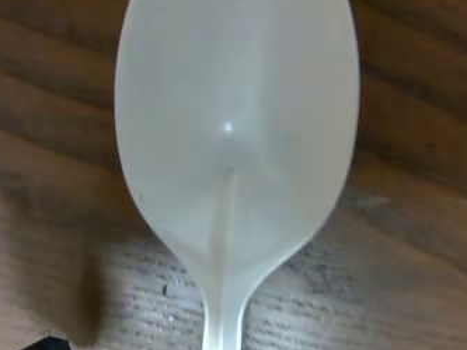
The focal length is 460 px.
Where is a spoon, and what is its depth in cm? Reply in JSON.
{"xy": [237, 95], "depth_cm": 7.5}
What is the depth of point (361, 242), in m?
0.094
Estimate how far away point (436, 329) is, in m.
0.103
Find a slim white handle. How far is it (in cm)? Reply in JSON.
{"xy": [220, 345], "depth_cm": 9.8}
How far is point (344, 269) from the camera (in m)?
0.096
